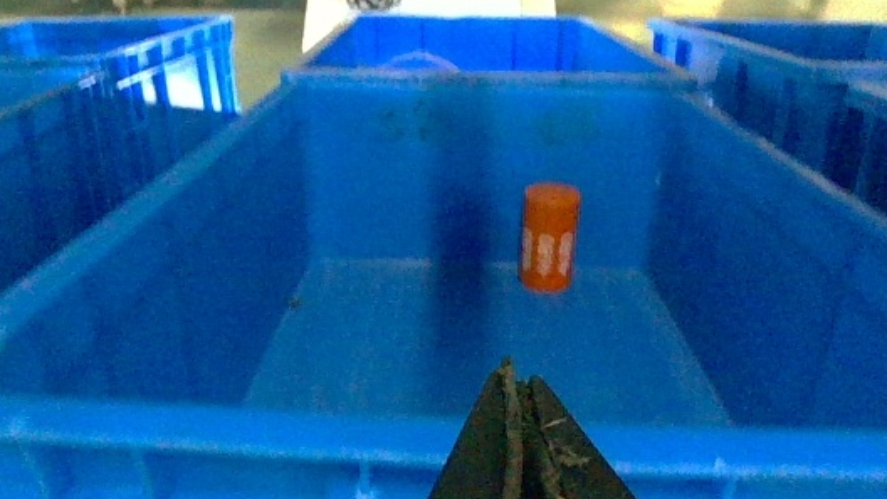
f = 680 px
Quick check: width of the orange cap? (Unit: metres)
0.041 m.
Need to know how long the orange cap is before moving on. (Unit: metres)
0.088 m.
